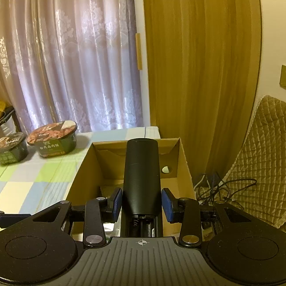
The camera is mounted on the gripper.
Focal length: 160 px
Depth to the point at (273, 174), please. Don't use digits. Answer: eighteen inches
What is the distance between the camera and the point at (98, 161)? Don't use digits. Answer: sixteen inches
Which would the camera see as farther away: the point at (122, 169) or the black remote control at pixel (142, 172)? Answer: the point at (122, 169)
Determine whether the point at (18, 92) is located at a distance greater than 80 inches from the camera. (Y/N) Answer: N
